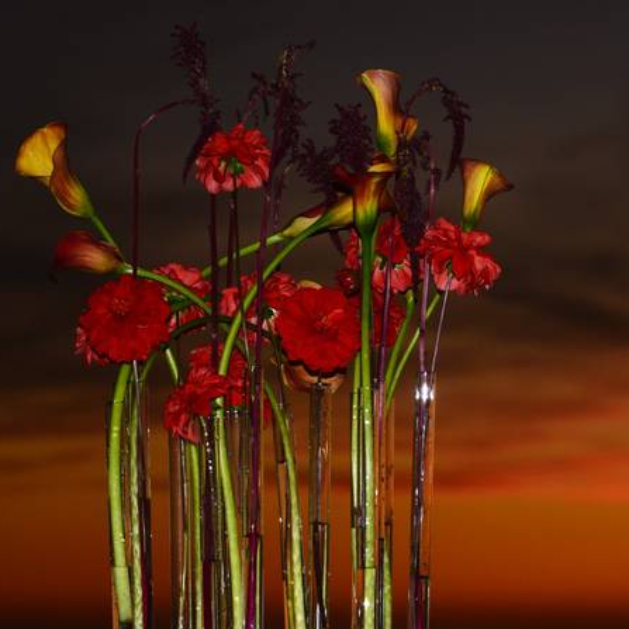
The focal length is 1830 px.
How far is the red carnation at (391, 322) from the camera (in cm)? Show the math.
Endpoints: (391, 297), (390, 349)
True span ≈ 8.4 cm
Apparent span = √((391 - 390)² + (349 - 297)²) = 52 px
Distance from the camera = focal length · true span / apparent span = 1830 · 8.4 / 52 = 295.6 cm
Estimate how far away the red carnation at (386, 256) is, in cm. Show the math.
Endpoints: (392, 217), (392, 293)
True span ≈ 12.4 cm
Apparent span = 293 - 217 = 76 px
Distance from the camera = focal length · true span / apparent span = 1830 · 12.4 / 76 = 298.6 cm
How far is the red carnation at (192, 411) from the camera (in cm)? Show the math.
Endpoints: (212, 371), (172, 435)
True span ≈ 11.6 cm
Apparent span = √((212 - 172)² + (435 - 371)²) = 75 px
Distance from the camera = focal length · true span / apparent span = 1830 · 11.6 / 75 = 283.0 cm
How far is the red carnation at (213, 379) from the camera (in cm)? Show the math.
Endpoints: (211, 344), (211, 407)
True span ≈ 9.9 cm
Apparent span = 407 - 344 = 63 px
Distance from the camera = focal length · true span / apparent span = 1830 · 9.9 / 63 = 287.6 cm
